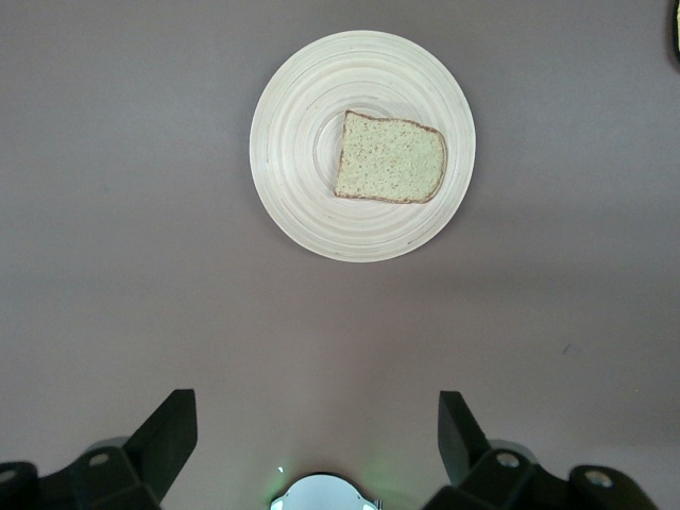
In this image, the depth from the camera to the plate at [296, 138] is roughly 0.574 m.
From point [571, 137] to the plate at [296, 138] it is 0.384 m.
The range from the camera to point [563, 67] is 0.552 m.
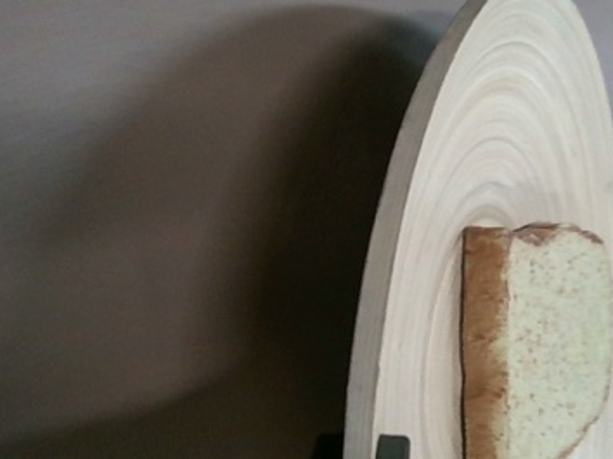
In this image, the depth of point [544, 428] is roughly 0.262 m.
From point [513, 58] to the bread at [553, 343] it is 0.118 m.
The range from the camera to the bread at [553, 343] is 0.268 m.
